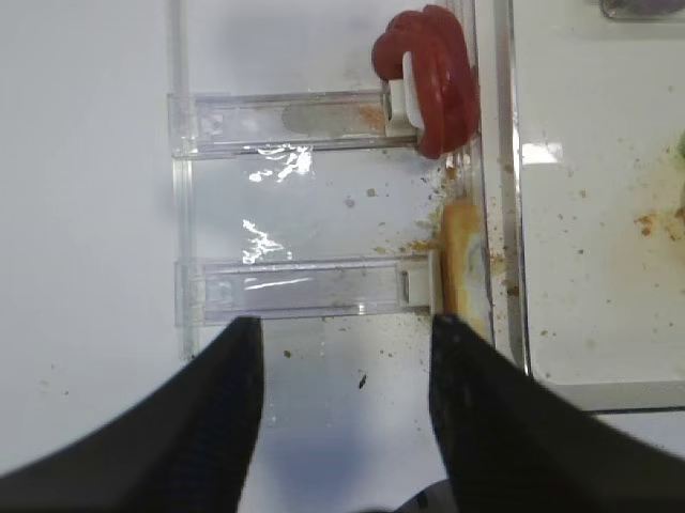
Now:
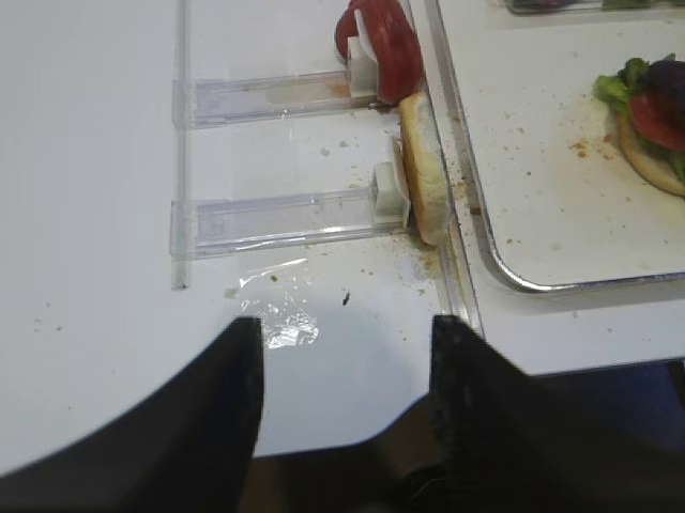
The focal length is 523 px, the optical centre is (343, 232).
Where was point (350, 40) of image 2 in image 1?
[392, 82]
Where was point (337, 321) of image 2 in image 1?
[351, 406]
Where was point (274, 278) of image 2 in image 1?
[287, 353]
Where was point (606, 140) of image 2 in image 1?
[678, 215]
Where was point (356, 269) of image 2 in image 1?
[375, 351]
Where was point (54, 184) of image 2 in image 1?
[40, 222]
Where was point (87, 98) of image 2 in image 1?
[65, 105]
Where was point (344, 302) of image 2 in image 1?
[359, 386]
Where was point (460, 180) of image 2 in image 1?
[501, 250]
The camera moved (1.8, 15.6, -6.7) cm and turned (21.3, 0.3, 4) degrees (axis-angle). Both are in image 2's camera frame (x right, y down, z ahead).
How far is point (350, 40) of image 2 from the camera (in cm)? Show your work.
Match in image 1: (392, 82)
Lens distortion: small
Corrected for the turn = (392, 82) rotated by (-21.3, -0.3, -4) degrees = (384, 278)
Disparity in y = 278 - 40 = 238 px
Pixels from centre = 278 - 232 = 46 px
Depth = (focal length * move down - pixels from centre * move ahead) / disparity = (523 * 15.6 - 46 * (-6.7)) / 238 = (8158.8 - (-308.2)) / 238 = 8467 / 238 = 35.6 cm
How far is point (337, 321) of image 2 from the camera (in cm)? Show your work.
Match in image 1: (351, 406)
Lens distortion: small
Corrected for the turn = (351, 406) rotated by (-21.3, -0.3, -4) degrees = (373, 665)
Disparity in y = 665 - 321 = 344 px
Pixels from centre = 665 - 232 = 433 px
Depth = (focal length * move down - pixels from centre * move ahead) / disparity = (523 * 15.6 - 433 * (-6.7)) / 344 = (8158.8 - (-2901.1)) / 344 = 11059.9 / 344 = 32.2 cm
